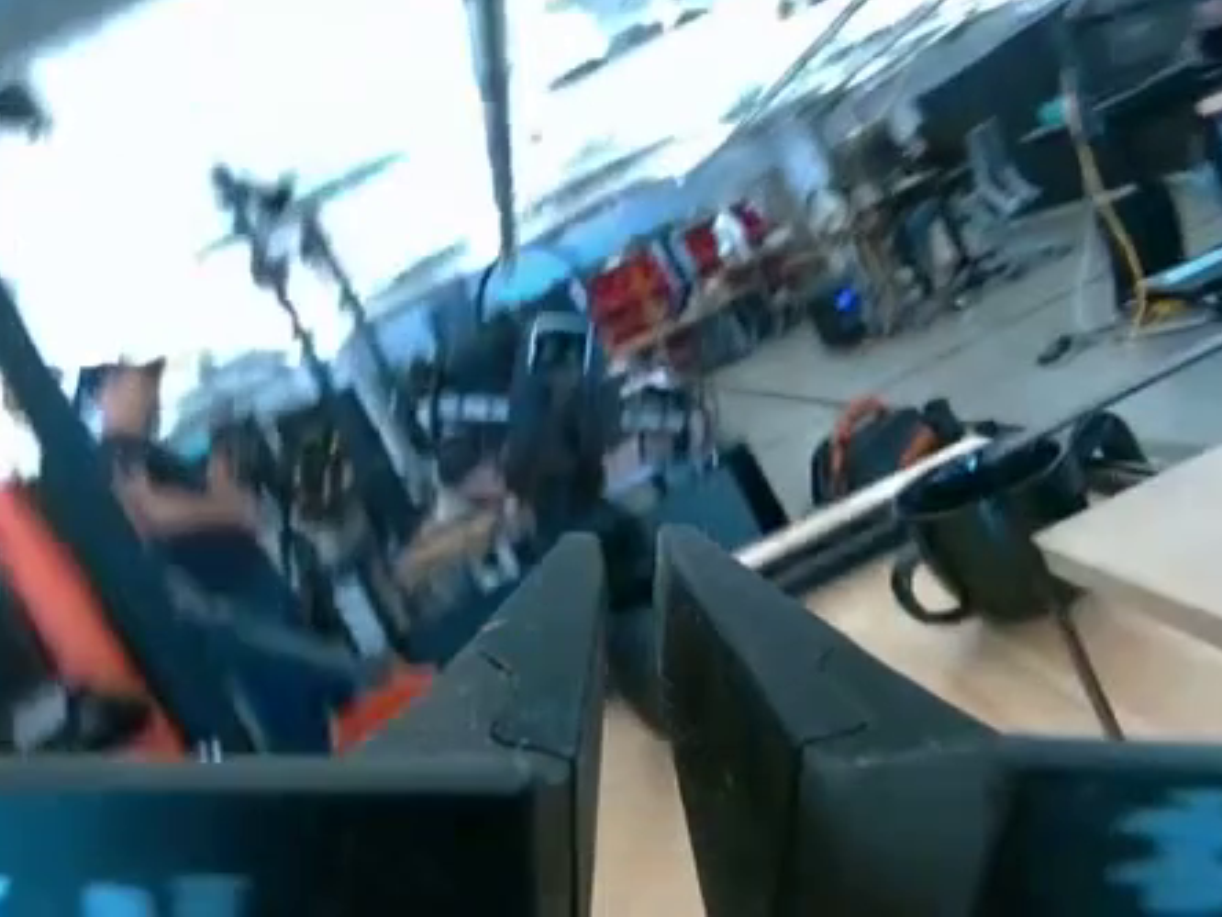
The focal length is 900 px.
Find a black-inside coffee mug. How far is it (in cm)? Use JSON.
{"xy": [972, 508], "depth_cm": 52.7}
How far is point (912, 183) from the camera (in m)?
4.296
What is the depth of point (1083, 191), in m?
3.865
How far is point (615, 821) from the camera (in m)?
0.578
